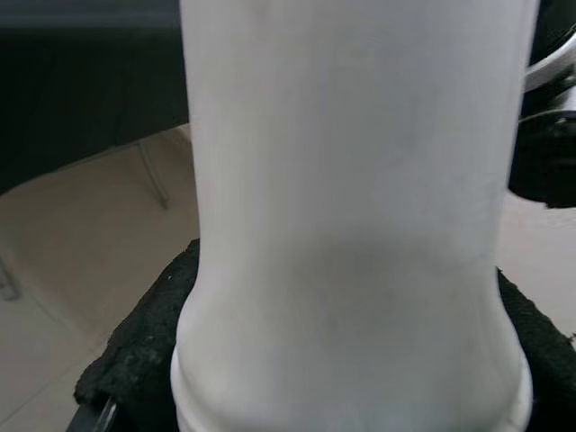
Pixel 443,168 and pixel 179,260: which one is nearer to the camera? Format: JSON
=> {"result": "pixel 443,168"}
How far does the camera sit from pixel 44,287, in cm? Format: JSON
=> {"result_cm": 80.7}
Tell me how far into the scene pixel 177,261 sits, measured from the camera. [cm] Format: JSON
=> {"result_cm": 7.9}
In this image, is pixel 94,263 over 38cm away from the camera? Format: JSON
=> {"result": true}
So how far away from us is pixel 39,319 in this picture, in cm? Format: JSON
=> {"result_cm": 78.0}
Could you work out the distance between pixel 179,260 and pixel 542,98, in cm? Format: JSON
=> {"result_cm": 21.0}
